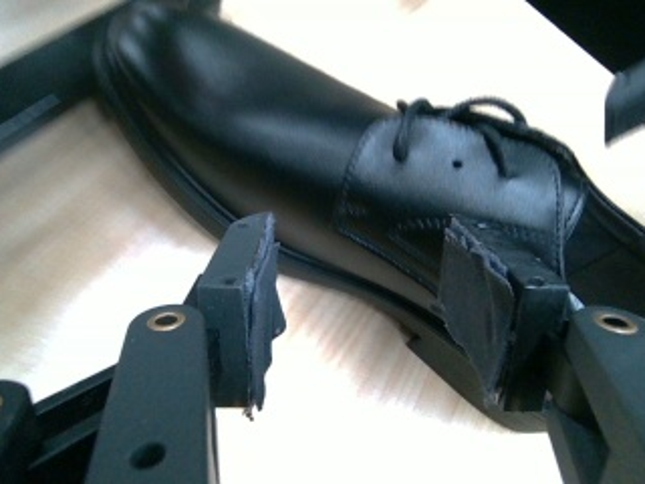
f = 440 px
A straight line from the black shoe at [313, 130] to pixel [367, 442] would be 13.3 cm long.
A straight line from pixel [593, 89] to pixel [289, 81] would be 35.0 cm long.
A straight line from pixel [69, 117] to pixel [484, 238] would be 19.2 cm long.
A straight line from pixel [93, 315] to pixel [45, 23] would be 15.3 cm long.
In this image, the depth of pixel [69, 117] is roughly 19.9 cm.
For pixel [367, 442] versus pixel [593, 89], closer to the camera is pixel [367, 442].
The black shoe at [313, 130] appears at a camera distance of 16.4 cm.
